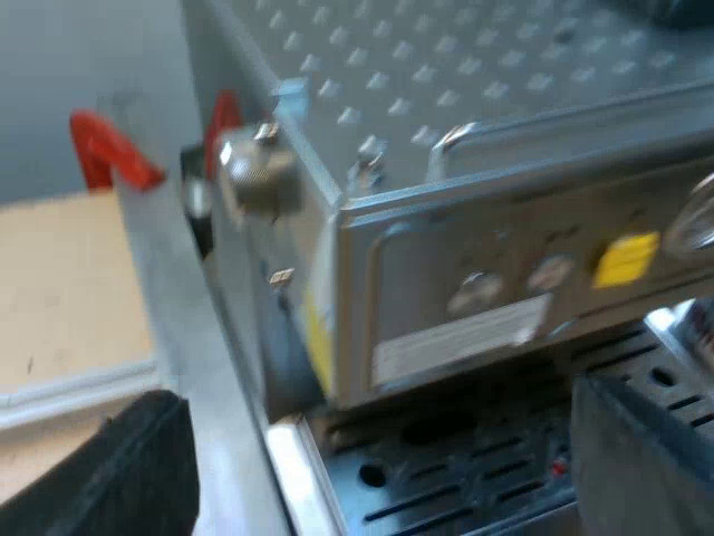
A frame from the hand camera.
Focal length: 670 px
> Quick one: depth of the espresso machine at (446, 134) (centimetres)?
about 21.2 centimetres
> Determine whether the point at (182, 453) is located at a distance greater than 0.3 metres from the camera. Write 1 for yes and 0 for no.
0
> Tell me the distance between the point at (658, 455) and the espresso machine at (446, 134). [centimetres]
about 14.2 centimetres
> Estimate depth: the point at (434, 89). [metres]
about 0.233 metres
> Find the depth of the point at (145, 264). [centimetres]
about 54.2 centimetres
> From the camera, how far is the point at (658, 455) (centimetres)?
about 9.0 centimetres
